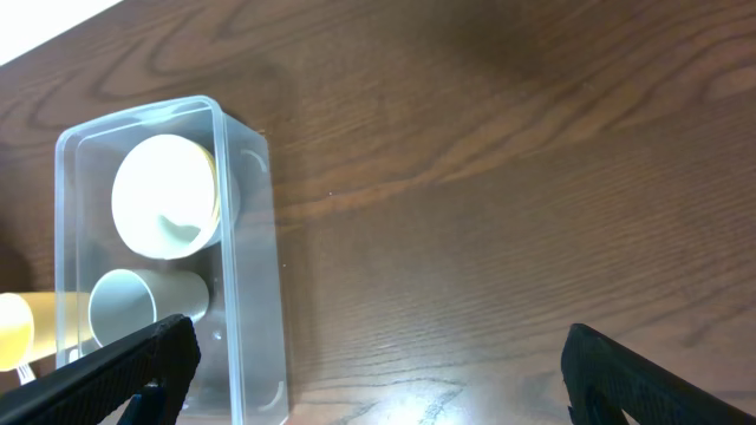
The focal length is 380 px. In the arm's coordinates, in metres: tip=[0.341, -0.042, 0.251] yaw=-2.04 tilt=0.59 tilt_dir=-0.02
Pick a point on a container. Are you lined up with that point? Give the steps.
Container: at (238, 391)
Going straight down, the gripper lands at: (457, 277)
Gap right in the image ≈ -0.159 m
Gap up in the image ≈ -0.086 m
Image right, in the arm's axes = (cos(yaw), sin(yaw)) = (cos(-2.04), sin(-2.04)) = (-0.452, -0.892)
Image up, in the arm's axes = (-sin(yaw), cos(yaw)) = (0.892, -0.452)
Move = gap right × image right + gap up × image up = -0.159 × (-0.452, -0.892) + (-0.086) × (0.892, -0.452) = (-0.005, 0.181) m
Target = tip + move = (0.341, -0.042) + (-0.005, 0.181) = (0.336, 0.139) m
Length of the move = √((-0.005)² + 0.181²) = 0.181 m
Lined up (within 0.02 m)? 0.181 ≥ 0.02, so no
